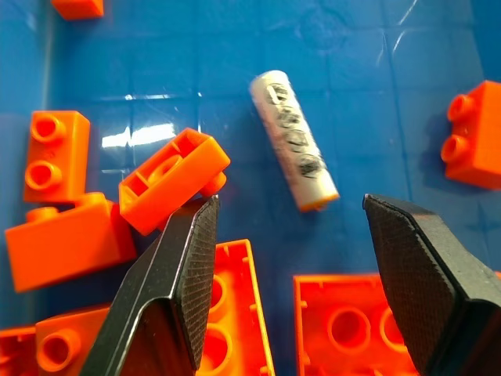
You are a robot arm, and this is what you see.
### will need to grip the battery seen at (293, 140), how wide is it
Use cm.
1.4 cm wide.

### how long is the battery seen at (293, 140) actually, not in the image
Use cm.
It's about 5.5 cm long.

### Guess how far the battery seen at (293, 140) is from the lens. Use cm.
11.2 cm, roughly.

